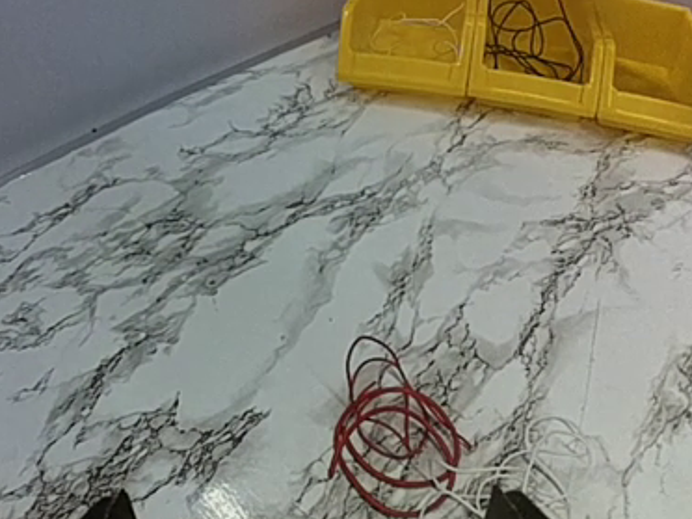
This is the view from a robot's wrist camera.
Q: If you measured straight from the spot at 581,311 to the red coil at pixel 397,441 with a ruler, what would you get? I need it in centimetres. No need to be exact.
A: 16 centimetres
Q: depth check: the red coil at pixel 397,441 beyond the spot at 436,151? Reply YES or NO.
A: NO
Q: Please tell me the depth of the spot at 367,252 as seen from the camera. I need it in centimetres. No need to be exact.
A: 45 centimetres
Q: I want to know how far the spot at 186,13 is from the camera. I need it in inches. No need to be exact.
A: 22 inches
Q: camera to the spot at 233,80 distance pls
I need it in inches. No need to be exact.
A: 24 inches
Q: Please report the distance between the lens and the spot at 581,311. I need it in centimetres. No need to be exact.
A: 42 centimetres
